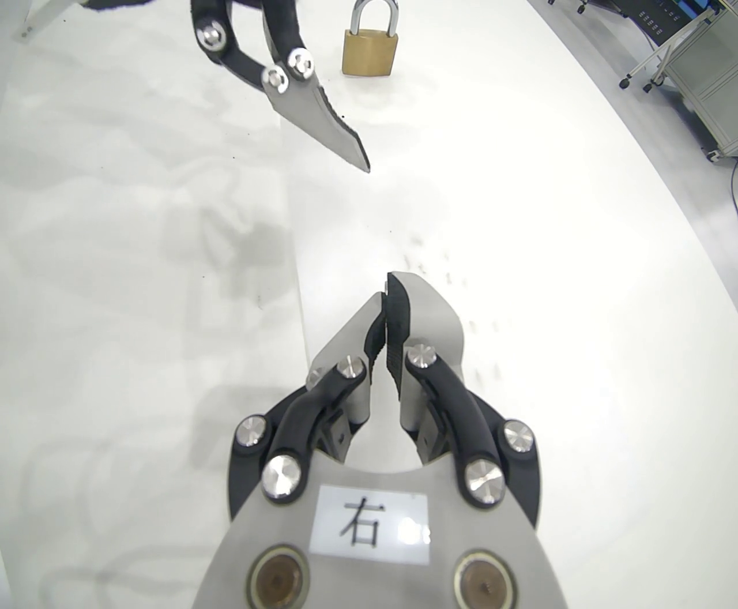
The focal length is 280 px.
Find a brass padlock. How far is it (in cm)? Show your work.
Pixel: (370, 44)
Edge pixels: (344, 36), (398, 39)
Span in pixels = sqrt((398 - 344)^2 + (39 - 36)^2) = 54 px
Real span ≈ 4.5 cm
Depth = focal length * real span / span in pixels = 280 * 4.5 / 54 = 23.3 cm
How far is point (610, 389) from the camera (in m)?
0.19
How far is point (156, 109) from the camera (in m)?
0.19
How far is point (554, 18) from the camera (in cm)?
209.8
